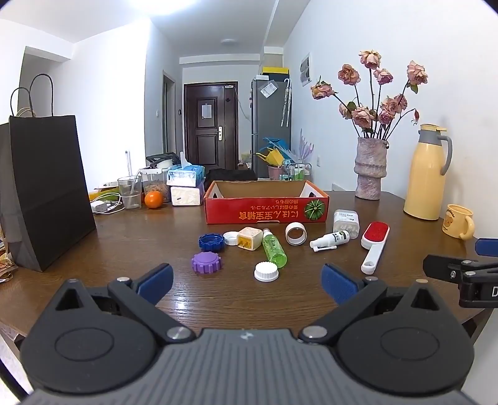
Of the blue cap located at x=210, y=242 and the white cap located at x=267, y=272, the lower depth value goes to the white cap.
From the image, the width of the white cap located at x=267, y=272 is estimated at 1.5 inches.
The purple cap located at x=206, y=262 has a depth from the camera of 15.4 inches.
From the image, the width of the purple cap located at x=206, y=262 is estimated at 2.0 inches.
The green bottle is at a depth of 15.7 inches.
